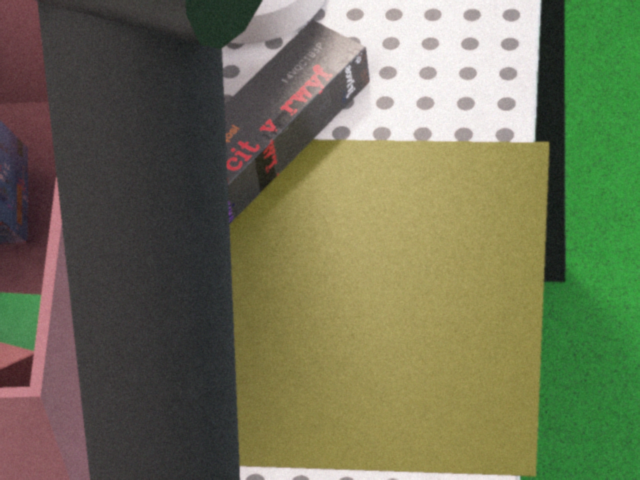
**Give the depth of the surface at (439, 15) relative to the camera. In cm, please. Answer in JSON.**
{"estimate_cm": 150}

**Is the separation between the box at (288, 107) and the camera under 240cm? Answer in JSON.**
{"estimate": true}

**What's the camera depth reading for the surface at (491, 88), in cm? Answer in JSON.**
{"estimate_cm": 145}

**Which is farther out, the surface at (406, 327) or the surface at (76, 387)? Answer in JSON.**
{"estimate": "surface at (406, 327)"}

